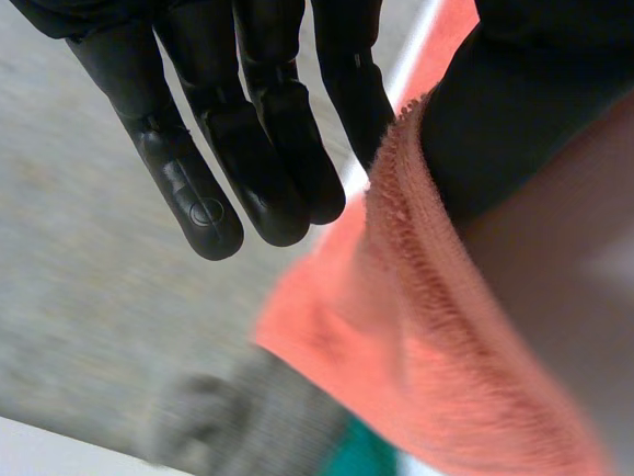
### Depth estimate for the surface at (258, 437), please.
Roughly 282 mm.

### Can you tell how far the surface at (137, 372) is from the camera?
I'd say 642 mm.

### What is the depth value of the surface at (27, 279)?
Maybe 601 mm.

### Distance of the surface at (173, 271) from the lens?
I'd say 652 mm.

